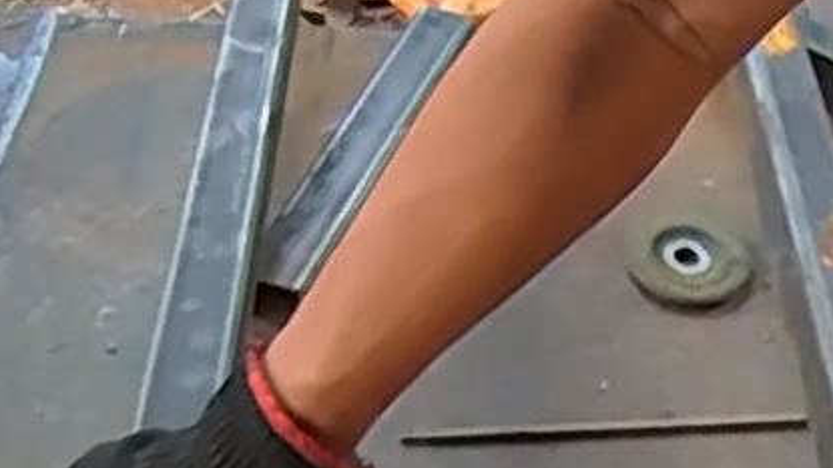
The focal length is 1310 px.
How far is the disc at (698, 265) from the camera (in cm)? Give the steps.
Endpoints: (628, 265), (754, 265)
True size ~ 7.4 cm
Size in pixels = 754 - 628 = 126 px
Distance = focal length * true size / size in pixels = 1310 * 7.4 / 126 = 76.9 cm
